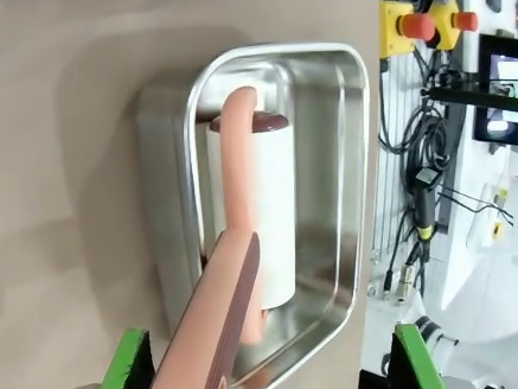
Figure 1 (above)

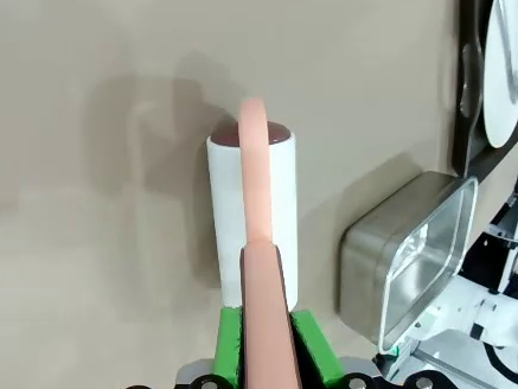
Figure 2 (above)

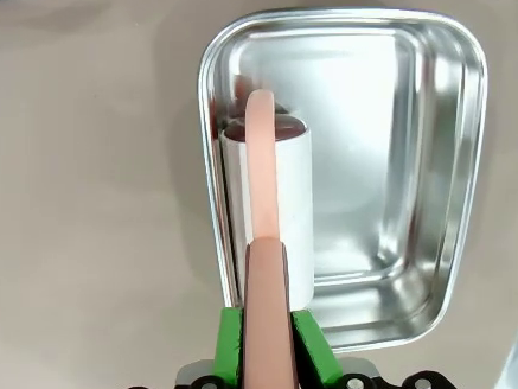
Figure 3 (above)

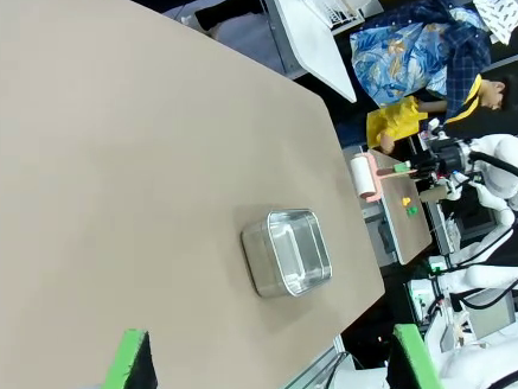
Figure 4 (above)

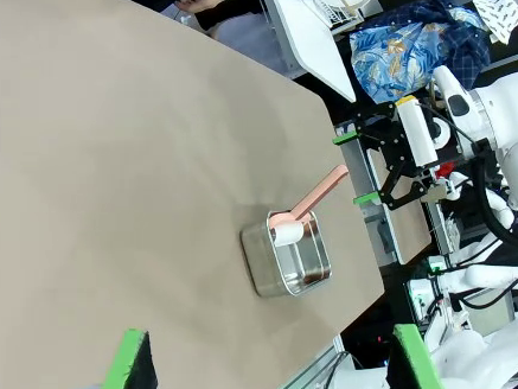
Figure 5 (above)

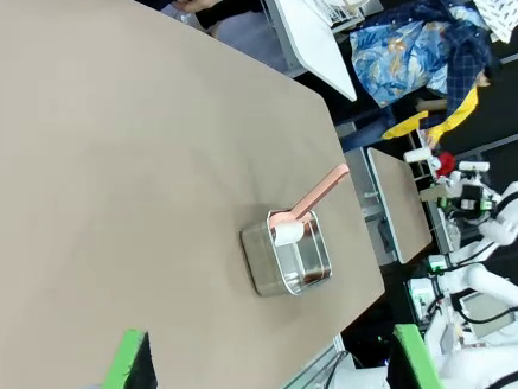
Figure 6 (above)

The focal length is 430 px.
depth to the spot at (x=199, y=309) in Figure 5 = 50 centimetres.
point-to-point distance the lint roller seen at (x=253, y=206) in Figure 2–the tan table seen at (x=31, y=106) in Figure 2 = 10 centimetres.
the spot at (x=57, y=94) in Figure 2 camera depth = 16 centimetres.
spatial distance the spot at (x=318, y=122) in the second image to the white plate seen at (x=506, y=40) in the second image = 40 centimetres.
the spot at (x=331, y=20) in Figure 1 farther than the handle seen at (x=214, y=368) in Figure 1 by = 17 centimetres.
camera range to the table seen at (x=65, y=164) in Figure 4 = 40 centimetres.
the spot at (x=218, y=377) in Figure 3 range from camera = 10 centimetres.
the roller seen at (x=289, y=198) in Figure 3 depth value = 20 centimetres.
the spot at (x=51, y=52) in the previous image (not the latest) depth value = 42 centimetres.
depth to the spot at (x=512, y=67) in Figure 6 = 381 centimetres.
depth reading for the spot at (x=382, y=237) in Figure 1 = 76 centimetres.
